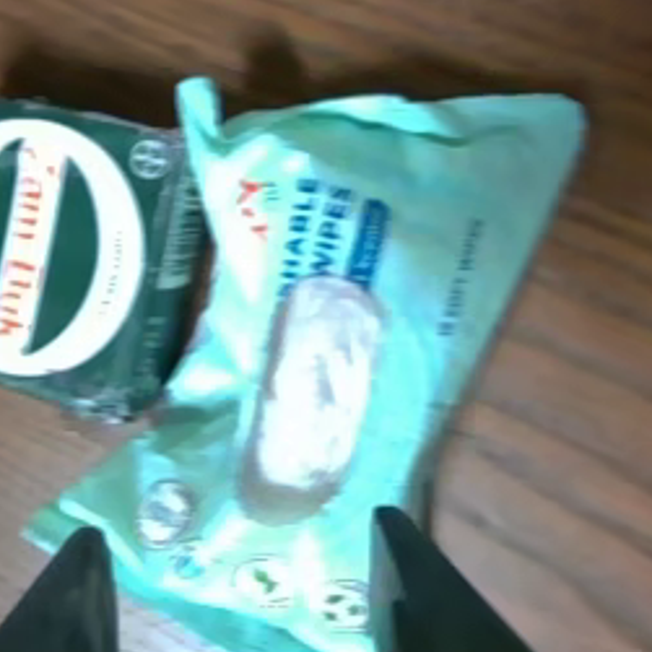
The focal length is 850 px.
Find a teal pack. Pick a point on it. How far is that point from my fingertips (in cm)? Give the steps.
Where the fingertips would meet: pixel (216, 591), depth ≈ 9.5 cm
Teal pack: pixel (377, 196), depth ≈ 15.1 cm
Ahead = object depth - fingertip depth = 15.1 - 9.5 = 5.6 cm
Right of the fingertips ≈ 2.9 cm
Down from the fingertips ≈ -5.0 cm
Total distance = √(ahead² + right² + down²) = √(5.6² + 2.9² + (-5.0)²) = 8.0 cm
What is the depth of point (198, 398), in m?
0.187
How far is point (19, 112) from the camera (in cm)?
18.2
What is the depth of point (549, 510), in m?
0.174
